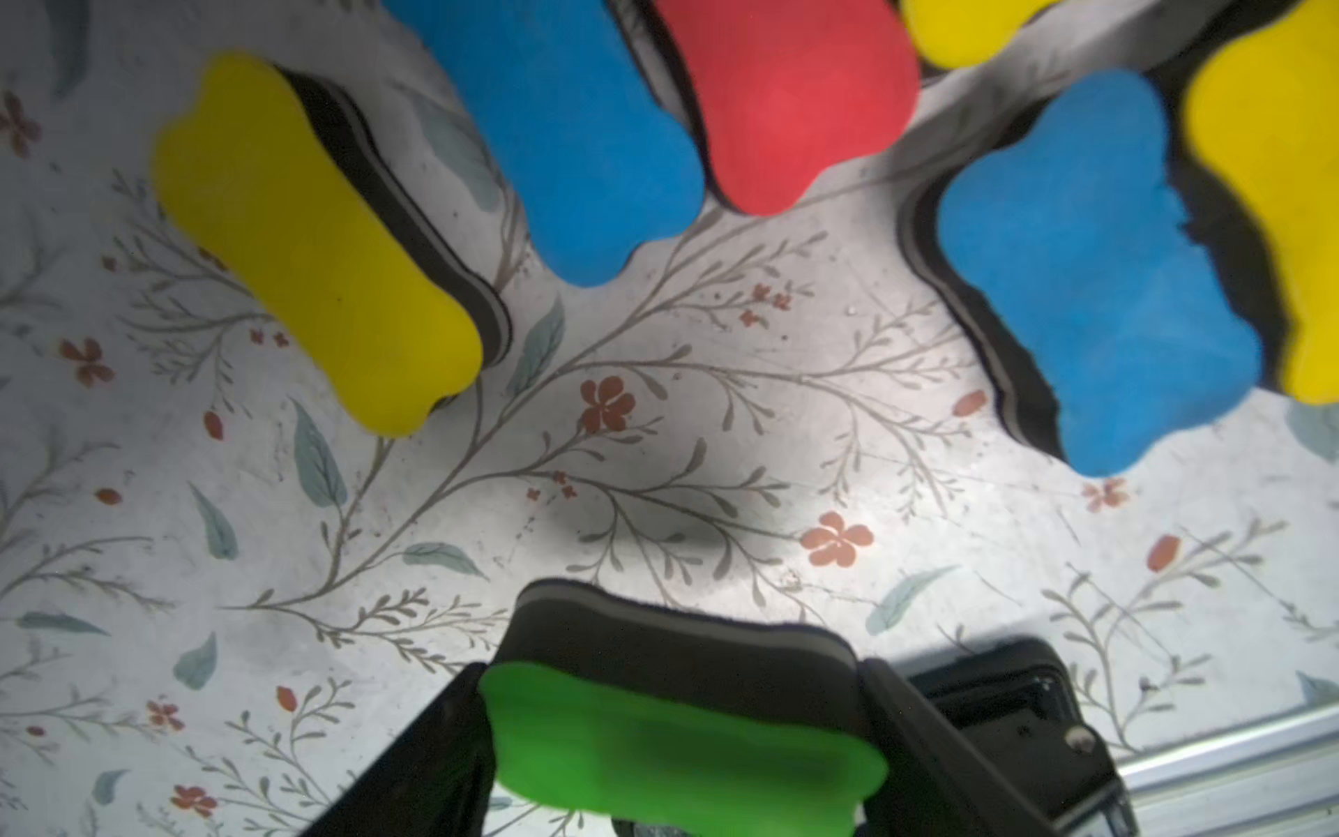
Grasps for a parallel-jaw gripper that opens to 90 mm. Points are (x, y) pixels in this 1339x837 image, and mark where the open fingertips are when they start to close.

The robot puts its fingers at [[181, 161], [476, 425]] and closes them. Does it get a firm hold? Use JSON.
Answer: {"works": true}

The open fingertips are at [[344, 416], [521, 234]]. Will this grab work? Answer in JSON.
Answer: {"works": true}

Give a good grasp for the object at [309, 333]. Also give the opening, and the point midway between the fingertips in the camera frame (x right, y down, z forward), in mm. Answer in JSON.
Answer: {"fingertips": [[271, 358], [565, 248]], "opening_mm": 83, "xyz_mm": [-63, -25, 114]}

